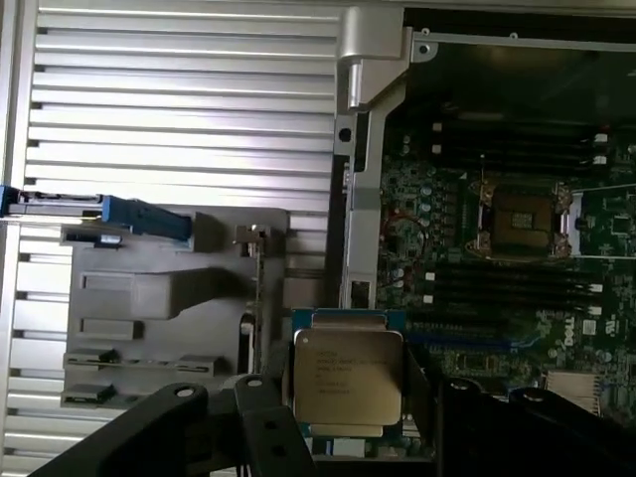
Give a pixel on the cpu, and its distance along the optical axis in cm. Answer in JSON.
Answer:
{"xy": [348, 382], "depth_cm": 13.4}

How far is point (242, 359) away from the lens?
1.016ft

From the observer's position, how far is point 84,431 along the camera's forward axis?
0.390 m

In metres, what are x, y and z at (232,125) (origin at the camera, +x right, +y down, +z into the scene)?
(-0.087, -0.119, 0.397)

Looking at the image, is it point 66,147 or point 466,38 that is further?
point 66,147

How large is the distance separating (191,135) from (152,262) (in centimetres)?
13.4

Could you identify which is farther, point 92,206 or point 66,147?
point 66,147

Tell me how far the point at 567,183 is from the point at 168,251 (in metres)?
0.391

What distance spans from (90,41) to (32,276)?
0.827 feet

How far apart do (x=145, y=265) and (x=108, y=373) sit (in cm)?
11.1

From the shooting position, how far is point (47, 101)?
15.89 inches

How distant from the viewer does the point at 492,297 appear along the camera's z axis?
366mm

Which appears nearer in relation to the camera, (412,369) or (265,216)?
(412,369)

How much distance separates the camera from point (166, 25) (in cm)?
40.4

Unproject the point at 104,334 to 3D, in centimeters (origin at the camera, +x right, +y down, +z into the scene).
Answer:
(-20.6, 8.8, 37.5)

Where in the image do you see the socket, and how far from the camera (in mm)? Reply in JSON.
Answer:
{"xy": [524, 222], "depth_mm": 364}

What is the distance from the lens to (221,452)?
9.7 cm

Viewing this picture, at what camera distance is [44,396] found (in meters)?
0.393

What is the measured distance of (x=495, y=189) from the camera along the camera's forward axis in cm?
36.8
